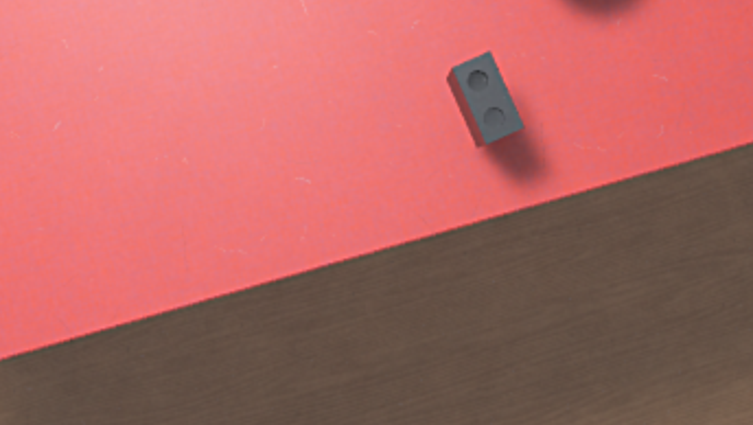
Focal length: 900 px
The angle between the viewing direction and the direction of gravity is 2°.
